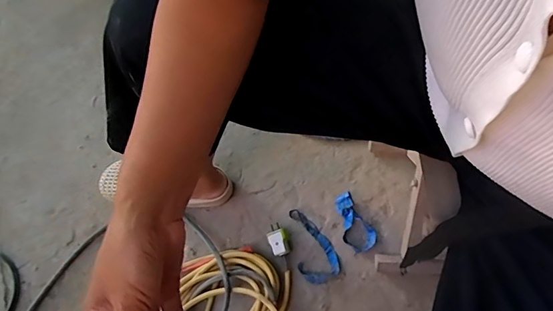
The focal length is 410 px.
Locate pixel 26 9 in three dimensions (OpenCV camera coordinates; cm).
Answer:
(-58.8, -34.5, 97.3)

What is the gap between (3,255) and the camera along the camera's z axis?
78.0 centimetres

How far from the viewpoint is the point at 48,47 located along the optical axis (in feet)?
3.058

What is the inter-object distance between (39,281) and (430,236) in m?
0.688

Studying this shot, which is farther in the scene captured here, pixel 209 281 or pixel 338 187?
pixel 338 187

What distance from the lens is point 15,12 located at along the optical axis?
0.970 metres

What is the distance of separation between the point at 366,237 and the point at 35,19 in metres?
0.887

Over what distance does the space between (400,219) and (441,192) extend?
27.5cm

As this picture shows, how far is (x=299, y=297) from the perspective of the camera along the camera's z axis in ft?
2.417

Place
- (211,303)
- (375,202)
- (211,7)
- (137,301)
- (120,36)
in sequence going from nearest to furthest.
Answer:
(137,301), (211,7), (120,36), (211,303), (375,202)

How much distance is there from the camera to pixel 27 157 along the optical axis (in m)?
0.845

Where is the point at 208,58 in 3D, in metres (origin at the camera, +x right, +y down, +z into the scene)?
(-0.054, -0.077, 0.328)

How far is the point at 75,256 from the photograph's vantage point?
0.772 metres

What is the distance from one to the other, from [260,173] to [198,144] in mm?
513

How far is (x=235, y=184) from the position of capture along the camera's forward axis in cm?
83.1

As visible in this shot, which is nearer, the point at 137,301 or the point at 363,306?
the point at 137,301

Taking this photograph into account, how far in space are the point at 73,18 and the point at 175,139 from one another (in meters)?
0.816

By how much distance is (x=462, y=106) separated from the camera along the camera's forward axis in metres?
0.286

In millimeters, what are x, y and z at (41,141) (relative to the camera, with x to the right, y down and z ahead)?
(-487, -28, 859)

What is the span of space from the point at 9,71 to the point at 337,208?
0.778m

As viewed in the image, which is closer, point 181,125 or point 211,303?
point 181,125

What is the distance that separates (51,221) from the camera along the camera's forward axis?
0.805 meters

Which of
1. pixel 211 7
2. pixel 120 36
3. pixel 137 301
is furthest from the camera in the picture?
pixel 120 36
